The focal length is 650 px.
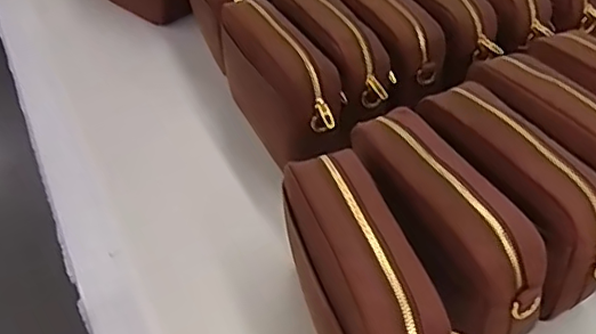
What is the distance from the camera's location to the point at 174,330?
0.533 meters

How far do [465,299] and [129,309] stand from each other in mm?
286

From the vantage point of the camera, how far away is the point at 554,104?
535 millimetres

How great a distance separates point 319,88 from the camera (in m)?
0.581

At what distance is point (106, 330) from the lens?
53.1 cm

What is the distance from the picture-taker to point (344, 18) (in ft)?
2.040

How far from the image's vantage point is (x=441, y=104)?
538mm

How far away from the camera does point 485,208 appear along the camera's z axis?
1.430ft

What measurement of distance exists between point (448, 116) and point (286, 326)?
215mm

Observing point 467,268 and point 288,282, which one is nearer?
point 467,268

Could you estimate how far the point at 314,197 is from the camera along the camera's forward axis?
0.459 metres

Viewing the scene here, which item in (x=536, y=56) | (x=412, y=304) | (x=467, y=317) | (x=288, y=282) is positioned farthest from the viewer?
(x=536, y=56)

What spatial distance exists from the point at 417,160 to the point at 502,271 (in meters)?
0.109

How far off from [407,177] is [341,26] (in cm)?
20.1

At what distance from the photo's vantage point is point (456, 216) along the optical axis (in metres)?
0.440

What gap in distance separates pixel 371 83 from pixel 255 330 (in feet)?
0.823

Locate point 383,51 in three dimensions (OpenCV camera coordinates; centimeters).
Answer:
(8.3, -11.2, 62.3)

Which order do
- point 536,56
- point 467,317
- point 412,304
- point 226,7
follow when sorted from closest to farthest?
point 412,304, point 467,317, point 536,56, point 226,7

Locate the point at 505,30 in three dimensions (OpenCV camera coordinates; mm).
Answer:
(214, -141, 653)

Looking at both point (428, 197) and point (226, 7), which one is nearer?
point (428, 197)

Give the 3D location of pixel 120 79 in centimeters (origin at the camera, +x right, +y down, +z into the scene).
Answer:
(-30.6, -15.2, 112.9)

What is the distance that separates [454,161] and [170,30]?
59.2 cm

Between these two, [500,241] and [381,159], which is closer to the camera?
[500,241]
